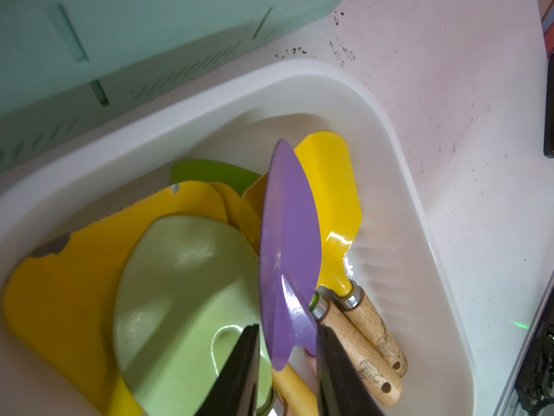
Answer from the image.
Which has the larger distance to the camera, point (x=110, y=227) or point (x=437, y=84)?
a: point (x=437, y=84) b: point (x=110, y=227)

a

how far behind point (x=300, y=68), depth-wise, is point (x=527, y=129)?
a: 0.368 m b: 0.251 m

b

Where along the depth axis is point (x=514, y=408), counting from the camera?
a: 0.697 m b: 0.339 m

b

